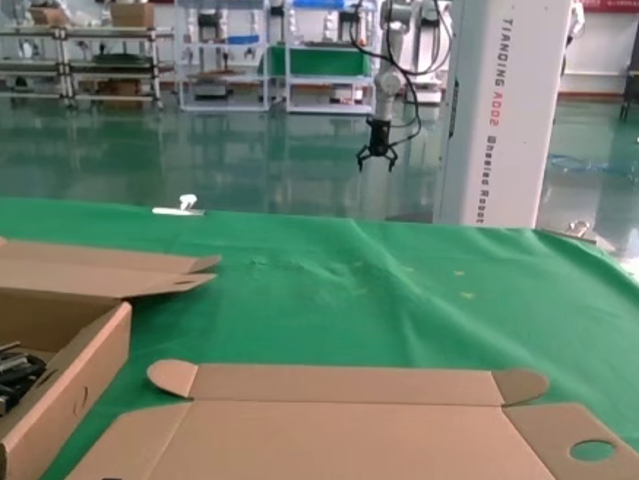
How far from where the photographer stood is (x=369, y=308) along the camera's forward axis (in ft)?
1.934

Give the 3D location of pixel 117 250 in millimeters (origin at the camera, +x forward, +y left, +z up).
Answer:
(666, 236, -13)

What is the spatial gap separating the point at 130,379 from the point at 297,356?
0.455 feet

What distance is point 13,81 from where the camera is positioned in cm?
439.2

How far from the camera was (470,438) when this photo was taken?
0.379 m

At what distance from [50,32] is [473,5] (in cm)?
357.4

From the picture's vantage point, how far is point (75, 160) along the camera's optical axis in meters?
3.127

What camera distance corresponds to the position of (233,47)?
434.2 cm

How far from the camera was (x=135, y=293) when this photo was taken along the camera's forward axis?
1.568 feet

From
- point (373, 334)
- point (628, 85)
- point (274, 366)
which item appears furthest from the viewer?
point (628, 85)

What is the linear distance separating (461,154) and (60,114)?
3.306 metres

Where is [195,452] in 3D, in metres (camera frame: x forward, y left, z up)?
(0.347, 0.077, -0.131)

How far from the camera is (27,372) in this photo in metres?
0.401

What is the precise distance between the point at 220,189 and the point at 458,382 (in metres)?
2.474

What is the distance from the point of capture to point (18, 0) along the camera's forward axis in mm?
4168

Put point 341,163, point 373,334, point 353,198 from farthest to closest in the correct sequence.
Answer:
1. point 341,163
2. point 353,198
3. point 373,334

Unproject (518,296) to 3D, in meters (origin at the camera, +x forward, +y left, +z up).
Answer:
(0.631, -0.218, -0.062)

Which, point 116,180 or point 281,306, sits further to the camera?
point 116,180

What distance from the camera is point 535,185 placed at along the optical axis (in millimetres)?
1610

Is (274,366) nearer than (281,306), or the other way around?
(274,366)

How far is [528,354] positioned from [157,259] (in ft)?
1.321

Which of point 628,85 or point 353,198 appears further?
point 628,85

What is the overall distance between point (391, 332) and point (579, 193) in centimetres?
288.3
